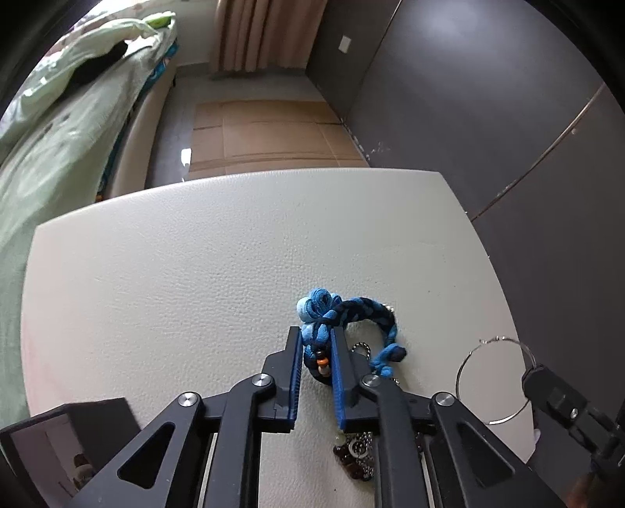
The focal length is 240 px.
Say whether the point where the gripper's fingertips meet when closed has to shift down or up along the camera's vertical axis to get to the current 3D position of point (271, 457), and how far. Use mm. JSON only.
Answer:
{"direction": "down", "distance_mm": 69}

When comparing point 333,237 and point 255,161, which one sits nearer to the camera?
point 333,237

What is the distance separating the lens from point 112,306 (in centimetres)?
11.0

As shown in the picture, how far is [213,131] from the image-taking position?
0.793 m

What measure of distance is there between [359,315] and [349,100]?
1.112m

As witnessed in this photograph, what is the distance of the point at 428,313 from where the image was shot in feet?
0.532

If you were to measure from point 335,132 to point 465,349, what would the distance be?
1.046m

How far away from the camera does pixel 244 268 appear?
14.4 cm

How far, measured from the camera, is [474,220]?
0.523 metres

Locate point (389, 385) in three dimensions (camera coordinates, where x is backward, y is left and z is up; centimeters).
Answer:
(-7.5, -2.6, -4.0)

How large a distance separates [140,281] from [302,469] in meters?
0.149

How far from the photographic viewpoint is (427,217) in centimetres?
20.2

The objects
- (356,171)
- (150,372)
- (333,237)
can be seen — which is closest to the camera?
(150,372)

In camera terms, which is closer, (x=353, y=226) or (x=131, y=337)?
(x=131, y=337)

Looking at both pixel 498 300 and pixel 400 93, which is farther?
pixel 400 93

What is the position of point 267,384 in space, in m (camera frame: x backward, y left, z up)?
(-0.076, 0.016, -0.039)

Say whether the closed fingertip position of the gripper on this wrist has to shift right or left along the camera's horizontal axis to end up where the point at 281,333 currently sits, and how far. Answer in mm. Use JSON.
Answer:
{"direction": "left", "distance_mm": 18}

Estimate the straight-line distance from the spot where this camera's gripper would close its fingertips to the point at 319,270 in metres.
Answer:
0.044

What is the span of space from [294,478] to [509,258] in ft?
2.012

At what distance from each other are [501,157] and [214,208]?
2.009 feet

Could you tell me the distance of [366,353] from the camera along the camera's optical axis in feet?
0.463

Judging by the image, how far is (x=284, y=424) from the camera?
6.5cm

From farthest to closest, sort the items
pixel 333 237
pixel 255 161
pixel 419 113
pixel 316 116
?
1. pixel 316 116
2. pixel 255 161
3. pixel 419 113
4. pixel 333 237

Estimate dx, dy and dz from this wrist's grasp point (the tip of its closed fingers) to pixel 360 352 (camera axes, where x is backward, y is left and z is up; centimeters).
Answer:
(-1.0, -2.9, -1.5)

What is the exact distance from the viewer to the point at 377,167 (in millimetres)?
858

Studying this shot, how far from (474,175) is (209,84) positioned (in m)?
1.358

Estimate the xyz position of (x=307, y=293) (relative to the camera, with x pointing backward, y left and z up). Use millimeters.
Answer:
(-147, 4, -13)
